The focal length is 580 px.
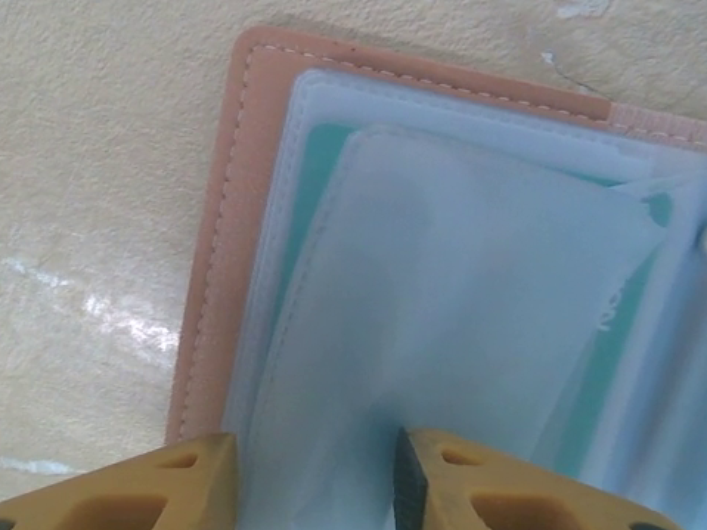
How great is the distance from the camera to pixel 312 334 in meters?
0.100

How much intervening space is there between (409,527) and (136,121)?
78 mm

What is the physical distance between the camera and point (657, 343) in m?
0.101

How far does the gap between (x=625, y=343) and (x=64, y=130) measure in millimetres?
103

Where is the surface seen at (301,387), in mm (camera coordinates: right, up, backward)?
(-9, -21, -102)

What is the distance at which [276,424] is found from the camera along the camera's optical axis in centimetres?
10.3

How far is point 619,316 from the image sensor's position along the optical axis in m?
0.099

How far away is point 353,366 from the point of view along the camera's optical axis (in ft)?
0.330

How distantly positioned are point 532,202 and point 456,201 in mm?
12

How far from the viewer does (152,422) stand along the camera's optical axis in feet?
0.360

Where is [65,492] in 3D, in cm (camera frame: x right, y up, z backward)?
(-3.5, -2.8, -6.9)

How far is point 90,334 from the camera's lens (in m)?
0.106

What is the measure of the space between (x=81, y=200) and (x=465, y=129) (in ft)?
0.221

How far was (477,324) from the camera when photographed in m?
0.099

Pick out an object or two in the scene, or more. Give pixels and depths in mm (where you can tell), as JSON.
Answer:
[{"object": "teal card", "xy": [321, 176], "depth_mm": 96}, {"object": "clear sleeve", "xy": [483, 281]}, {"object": "wallet", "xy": [211, 266], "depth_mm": 102}]
